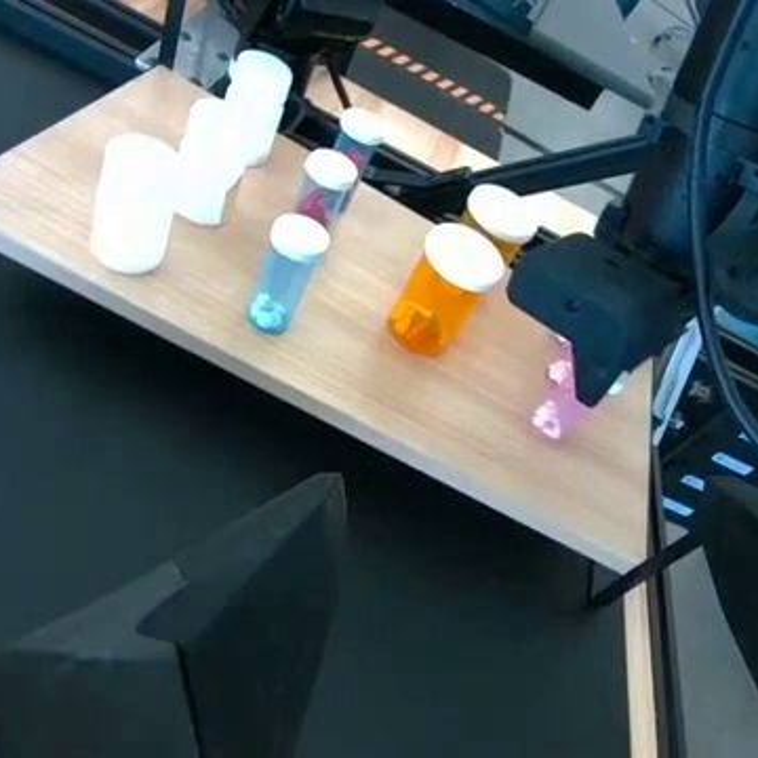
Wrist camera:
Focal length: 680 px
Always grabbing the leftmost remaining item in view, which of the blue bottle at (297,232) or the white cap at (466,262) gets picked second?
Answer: the white cap
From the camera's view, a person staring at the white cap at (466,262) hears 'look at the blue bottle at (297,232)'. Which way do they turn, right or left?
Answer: left
